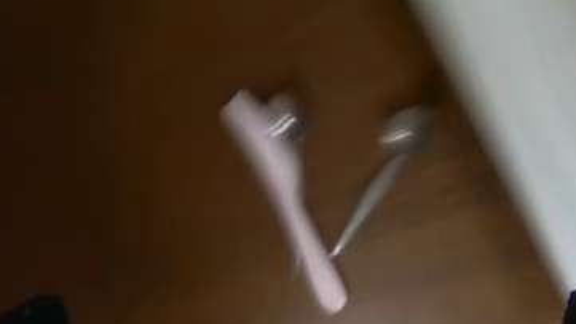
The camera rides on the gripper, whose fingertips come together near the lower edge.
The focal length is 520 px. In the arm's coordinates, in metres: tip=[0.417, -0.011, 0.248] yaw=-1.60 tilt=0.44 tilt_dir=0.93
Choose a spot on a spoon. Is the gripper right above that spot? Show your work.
Spoon: at (406, 131)
Going straight down, the gripper lands at: (463, 112)
Offset right in the image ≈ -0.037 m
Offset up in the image ≈ -0.015 m
Image right, in the arm's axes = (cos(yaw), sin(yaw)) = (cos(-1.60), sin(-1.60)) = (-0.029, -1.000)
Image up, in the arm's axes = (-sin(yaw), cos(yaw)) = (1.000, -0.029)
Move = offset right × image right + offset up × image up = -0.037 × (-0.029, -1.000) + (-0.015) × (1.000, -0.029) = (-0.014, 0.037) m
New position = tip + move = (0.417, -0.011) + (-0.014, 0.037) = (0.403, 0.026) m
Distance to move = √((-0.014)² + 0.037²) = 0.040 m
Lined up (within 0.02 m)? 0.040 ≥ 0.02, so no
